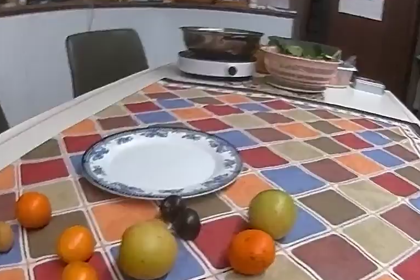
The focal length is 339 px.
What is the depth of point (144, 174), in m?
0.431
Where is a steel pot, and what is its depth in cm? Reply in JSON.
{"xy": [218, 50], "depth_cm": 94.3}
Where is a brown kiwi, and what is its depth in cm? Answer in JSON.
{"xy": [1, 236], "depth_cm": 26.8}
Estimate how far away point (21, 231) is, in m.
0.310
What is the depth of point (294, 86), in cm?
92.8
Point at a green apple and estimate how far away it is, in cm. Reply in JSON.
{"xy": [271, 214], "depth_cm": 31.9}
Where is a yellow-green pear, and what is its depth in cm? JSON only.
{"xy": [148, 251], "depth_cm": 25.3}
